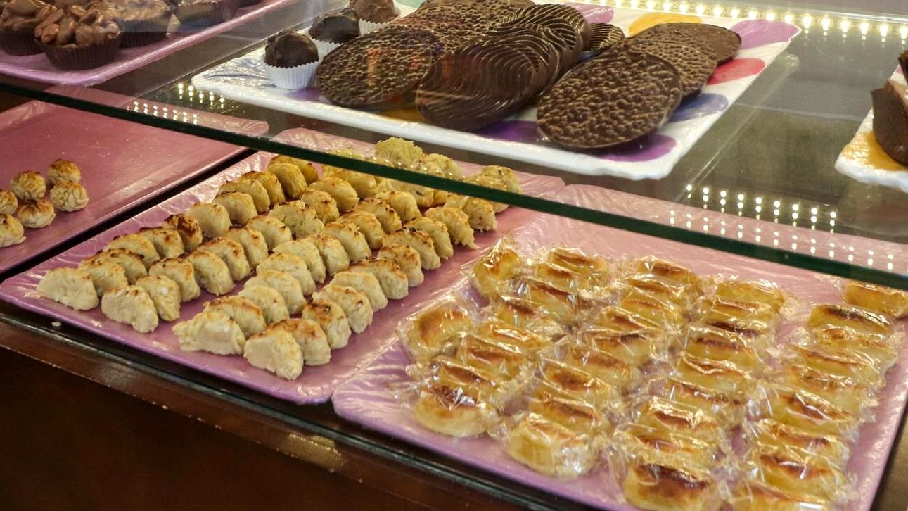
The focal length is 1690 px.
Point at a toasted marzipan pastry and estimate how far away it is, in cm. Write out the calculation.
Position in the image: (801, 440)
Edge pixels: (750, 428), (848, 454)
Apparent size = sqrt((848 - 750)**2 + (454 - 428)**2) = 101 px
Physical size ~ 5.2 cm
Depth = focal length * physical size / apparent size = 1690 * 5.2 / 101 = 87.0 cm
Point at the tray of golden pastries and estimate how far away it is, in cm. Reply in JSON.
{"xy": [658, 367], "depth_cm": 94.6}
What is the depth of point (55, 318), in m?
1.032
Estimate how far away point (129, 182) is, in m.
1.211
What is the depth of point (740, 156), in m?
0.817
